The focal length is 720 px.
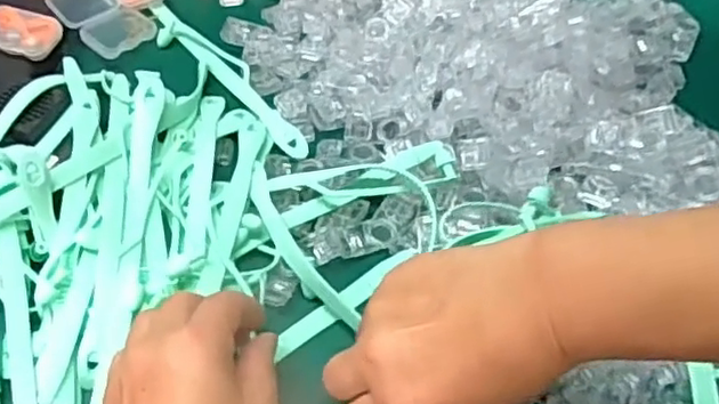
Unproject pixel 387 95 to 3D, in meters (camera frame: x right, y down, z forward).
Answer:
(0.017, -0.071, 0.493)

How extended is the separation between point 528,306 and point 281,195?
0.665 ft

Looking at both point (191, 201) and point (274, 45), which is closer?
point (191, 201)

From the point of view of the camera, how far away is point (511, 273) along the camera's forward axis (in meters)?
0.293

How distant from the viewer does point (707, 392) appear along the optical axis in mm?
385

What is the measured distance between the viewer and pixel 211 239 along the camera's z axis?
40.8 cm

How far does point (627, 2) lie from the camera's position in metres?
0.576

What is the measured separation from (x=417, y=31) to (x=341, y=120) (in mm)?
84

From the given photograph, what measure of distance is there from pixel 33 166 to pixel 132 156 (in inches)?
2.52

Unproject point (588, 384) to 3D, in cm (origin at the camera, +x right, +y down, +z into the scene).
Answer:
(11.5, 9.4, 38.9)

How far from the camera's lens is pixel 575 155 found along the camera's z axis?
0.475 meters

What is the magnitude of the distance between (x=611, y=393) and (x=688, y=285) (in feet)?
0.515

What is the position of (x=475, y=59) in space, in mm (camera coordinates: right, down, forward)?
(74, -93, 491)

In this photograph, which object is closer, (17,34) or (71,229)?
(71,229)

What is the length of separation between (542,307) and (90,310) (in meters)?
0.236

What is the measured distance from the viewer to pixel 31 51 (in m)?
0.479

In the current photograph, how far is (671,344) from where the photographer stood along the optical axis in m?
0.258

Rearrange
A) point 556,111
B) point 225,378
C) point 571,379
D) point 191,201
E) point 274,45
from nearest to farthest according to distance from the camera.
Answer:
point 225,378, point 571,379, point 191,201, point 556,111, point 274,45

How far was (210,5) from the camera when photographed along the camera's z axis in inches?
22.99

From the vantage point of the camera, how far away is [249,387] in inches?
12.52

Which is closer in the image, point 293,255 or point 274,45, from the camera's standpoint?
point 293,255

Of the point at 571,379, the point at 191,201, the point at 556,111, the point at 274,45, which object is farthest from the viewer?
the point at 274,45

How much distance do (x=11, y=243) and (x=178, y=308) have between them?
0.418 feet
